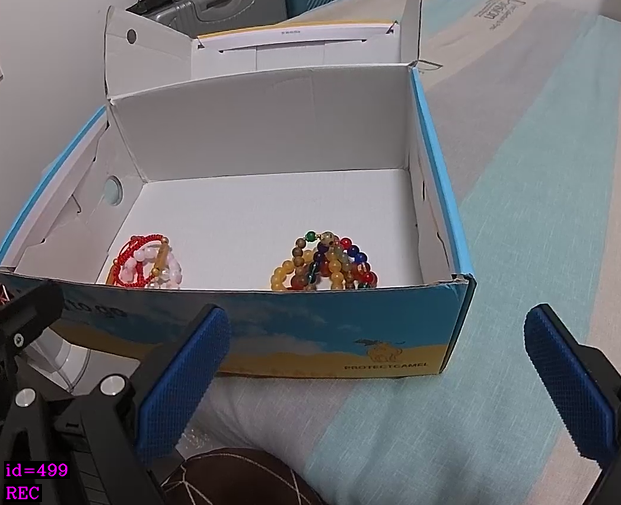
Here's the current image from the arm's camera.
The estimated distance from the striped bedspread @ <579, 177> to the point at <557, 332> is 14.0 inches.
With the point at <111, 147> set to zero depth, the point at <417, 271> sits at -2.8 inches.
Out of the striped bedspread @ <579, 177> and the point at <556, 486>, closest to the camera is the point at <556, 486>.
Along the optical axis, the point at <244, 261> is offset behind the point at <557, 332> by 9.8 inches.
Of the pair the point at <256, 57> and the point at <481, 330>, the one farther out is the point at <256, 57>.
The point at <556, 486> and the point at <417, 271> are 8.0 inches apart.
